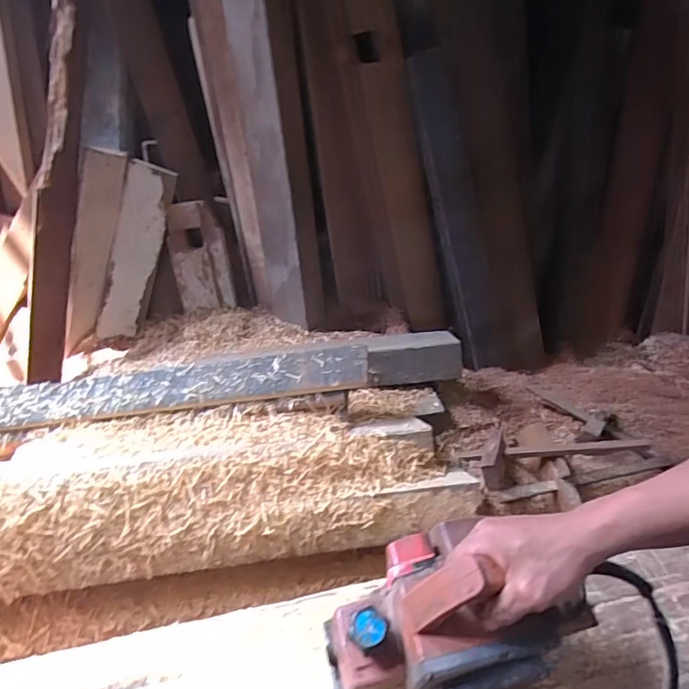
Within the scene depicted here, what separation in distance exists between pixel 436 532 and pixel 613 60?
117.4 cm

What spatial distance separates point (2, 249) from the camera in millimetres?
1190

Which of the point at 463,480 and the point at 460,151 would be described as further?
the point at 460,151

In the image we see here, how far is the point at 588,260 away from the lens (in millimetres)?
1444

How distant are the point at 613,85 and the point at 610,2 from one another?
0.684ft

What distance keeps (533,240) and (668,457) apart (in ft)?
2.251

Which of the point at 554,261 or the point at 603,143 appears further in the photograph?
the point at 554,261

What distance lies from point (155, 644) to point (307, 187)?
0.877m

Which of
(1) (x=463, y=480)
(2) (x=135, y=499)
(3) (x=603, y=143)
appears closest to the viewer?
(2) (x=135, y=499)

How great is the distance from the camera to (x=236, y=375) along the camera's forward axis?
2.894 ft

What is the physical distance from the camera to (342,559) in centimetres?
76.8

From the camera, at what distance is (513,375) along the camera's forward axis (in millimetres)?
1222

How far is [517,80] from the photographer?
1.087 m

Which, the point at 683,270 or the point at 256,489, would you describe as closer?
the point at 256,489

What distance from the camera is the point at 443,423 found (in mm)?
973

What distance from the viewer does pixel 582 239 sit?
141.5cm

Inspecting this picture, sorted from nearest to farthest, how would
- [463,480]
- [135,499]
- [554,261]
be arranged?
1. [135,499]
2. [463,480]
3. [554,261]

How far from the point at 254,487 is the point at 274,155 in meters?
0.683

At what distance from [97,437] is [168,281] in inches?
19.00

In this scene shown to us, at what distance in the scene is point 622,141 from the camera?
1284mm

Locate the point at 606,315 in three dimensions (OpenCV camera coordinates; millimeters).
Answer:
(798, -88, 1472)

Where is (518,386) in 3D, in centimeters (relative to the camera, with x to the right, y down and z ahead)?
(41.4, 10.0, 115.0)

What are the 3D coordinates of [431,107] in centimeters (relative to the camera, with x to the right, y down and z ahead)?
(18.4, -50.1, 102.3)
